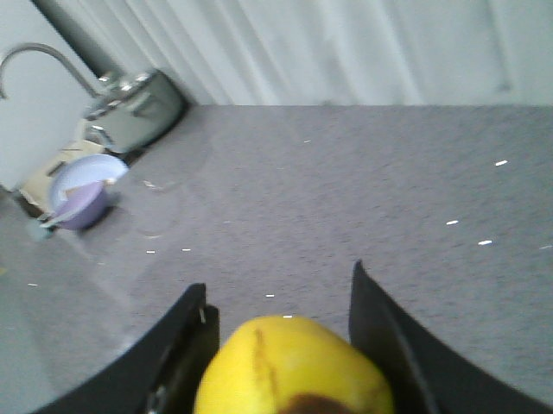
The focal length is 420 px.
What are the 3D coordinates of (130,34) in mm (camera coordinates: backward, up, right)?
(-1167, 442, -389)

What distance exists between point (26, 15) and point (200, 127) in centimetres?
87.5

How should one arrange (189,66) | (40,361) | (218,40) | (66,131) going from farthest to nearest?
(66,131) → (189,66) → (218,40) → (40,361)

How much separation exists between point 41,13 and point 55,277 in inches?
42.69

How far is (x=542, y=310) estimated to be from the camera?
36.5 cm

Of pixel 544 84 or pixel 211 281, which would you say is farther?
pixel 211 281

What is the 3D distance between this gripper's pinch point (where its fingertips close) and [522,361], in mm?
317

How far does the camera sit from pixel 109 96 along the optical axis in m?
1.130

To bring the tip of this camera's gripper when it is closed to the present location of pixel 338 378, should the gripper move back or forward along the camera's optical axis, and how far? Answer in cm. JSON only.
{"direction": "back", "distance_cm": 4.0}

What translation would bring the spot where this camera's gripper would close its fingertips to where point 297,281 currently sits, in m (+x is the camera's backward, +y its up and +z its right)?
(-0.411, -0.073, 0.027)

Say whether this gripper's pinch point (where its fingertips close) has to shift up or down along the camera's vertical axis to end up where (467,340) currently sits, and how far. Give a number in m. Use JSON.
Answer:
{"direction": "down", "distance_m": 0.094}

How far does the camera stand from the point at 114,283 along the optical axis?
0.738m

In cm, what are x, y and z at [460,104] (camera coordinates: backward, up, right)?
(-60.8, 13.1, 26.5)

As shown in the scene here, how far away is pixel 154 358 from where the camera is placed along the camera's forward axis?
0.078 meters

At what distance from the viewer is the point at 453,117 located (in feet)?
1.981

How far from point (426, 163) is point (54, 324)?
65.7 cm

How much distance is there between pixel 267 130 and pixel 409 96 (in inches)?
12.08

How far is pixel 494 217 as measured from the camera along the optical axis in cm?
45.4

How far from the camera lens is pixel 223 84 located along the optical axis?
1.029m

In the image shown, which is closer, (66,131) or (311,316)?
(311,316)

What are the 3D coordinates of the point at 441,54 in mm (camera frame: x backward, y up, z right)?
(-563, 187, 221)

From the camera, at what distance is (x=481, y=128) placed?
0.559 m

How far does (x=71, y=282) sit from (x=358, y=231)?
0.576 m

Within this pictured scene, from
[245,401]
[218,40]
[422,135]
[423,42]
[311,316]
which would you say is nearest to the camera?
[245,401]

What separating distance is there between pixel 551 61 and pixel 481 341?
0.321 m

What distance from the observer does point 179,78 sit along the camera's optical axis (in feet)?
3.841

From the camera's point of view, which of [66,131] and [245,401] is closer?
[245,401]
